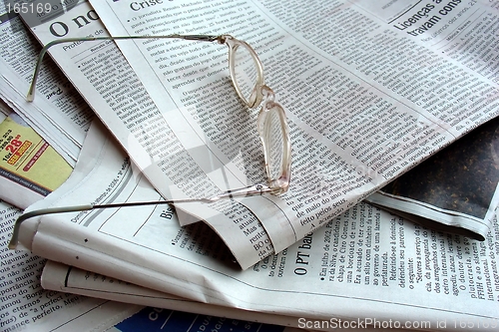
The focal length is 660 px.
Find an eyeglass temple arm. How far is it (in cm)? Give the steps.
Pixel: (135, 203)
Opposite edges: (15, 223), (268, 187)
Apparent size = √((268 - 15)² + (223 - 187)²) = 256 px
Physical size ≈ 11.7 cm
Distance = focal length × physical size / apparent size = 660 × 11.7 / 256 = 30.2 cm
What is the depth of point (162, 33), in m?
0.377
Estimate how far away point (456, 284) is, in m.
0.289
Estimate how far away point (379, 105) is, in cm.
34.6
